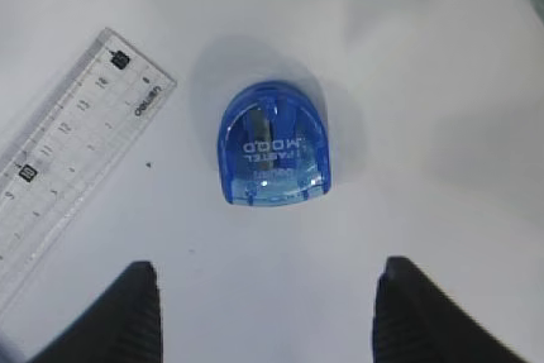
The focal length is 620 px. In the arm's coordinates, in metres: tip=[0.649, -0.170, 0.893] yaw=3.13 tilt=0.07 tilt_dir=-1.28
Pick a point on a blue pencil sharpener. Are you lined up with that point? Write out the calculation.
Blue pencil sharpener: pixel (273, 142)
Where the gripper would land: (264, 137)
Offset right in the picture ≈ 0.003 m
Offset up in the picture ≈ -0.002 m
Picture right, in the arm's axes = (cos(yaw), sin(yaw)) = (cos(3.13), sin(3.13)) = (-1.000, 0.012)
Picture up, in the arm's axes = (-sin(yaw), cos(yaw)) = (-0.012, -1.000)
Move = offset right × picture right + offset up × picture up = 0.003 × (-1.000, 0.012) + (-0.002) × (-0.012, -1.000) = (-0.003, 0.002) m
New position = tip + move = (0.649, -0.170) + (-0.003, 0.002) = (0.646, -0.168) m
Distance to move = √((-0.003)² + 0.002²) = 0.004 m
Lined up (within 0.02 m)? 0.004 < 0.02, so yes
